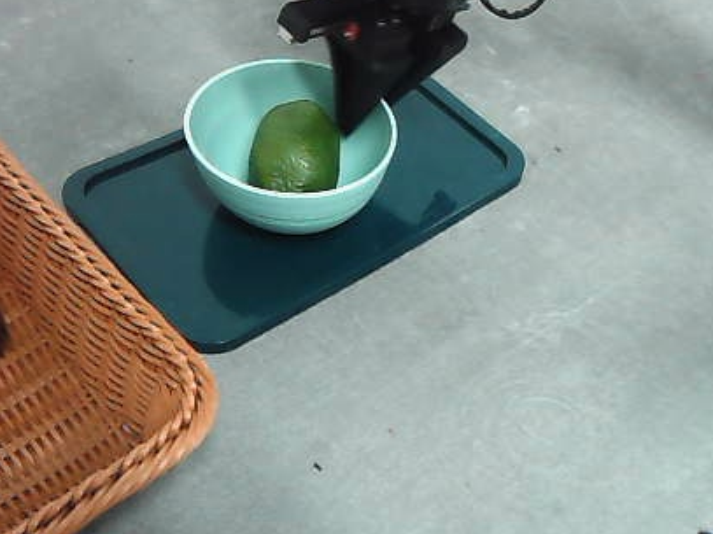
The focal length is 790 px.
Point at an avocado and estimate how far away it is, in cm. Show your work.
Pixel: (296, 146)
Edge pixels: (253, 146), (338, 146)
Size in pixels = 338 − 253 = 85 px
True size ≈ 5.1 cm
Distance = focal length × true size ÷ size in pixels = 790 × 5.1 ÷ 85 = 47.4 cm
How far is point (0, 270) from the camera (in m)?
0.430
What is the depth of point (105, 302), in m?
0.372
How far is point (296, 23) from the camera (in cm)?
41.7
